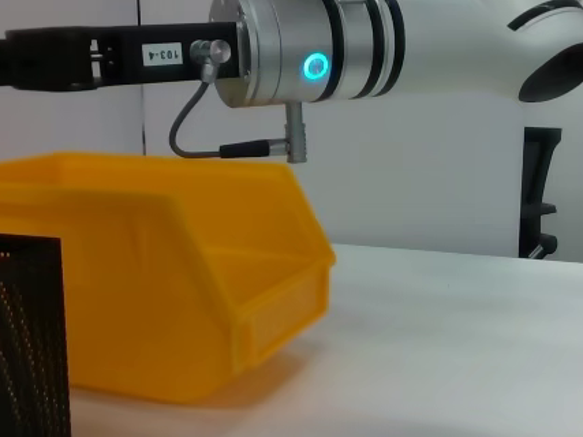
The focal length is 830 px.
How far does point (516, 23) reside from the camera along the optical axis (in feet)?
1.44

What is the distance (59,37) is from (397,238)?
1.798 feet

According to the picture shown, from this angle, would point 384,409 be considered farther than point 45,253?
Yes

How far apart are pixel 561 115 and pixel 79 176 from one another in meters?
2.28

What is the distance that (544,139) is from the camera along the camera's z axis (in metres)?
1.82

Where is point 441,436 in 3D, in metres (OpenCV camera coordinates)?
(0.077, 0.112, 0.428)

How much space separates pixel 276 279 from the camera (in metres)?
0.54

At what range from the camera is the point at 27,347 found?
0.36 metres

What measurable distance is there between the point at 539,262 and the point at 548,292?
0.10 m

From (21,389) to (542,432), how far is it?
0.26m

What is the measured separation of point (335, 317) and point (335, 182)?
0.27 meters

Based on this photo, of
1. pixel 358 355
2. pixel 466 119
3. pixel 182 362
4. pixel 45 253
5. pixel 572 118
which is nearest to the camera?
pixel 45 253

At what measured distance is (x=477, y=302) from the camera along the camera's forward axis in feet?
2.16

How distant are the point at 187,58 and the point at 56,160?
25.0 cm

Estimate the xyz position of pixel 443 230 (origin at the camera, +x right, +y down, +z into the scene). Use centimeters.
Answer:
(15.5, 1.2, 85.0)

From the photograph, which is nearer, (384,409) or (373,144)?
(384,409)

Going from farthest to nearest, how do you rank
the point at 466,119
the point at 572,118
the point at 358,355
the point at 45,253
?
1. the point at 572,118
2. the point at 466,119
3. the point at 358,355
4. the point at 45,253

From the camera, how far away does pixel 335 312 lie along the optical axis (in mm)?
634

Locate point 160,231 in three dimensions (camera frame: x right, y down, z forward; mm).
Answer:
(-68, 7, 430)

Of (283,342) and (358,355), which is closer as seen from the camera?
(283,342)

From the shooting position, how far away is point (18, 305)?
1.166 ft

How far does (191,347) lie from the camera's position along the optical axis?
44.4 cm

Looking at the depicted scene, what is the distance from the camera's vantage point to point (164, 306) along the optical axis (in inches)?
17.48
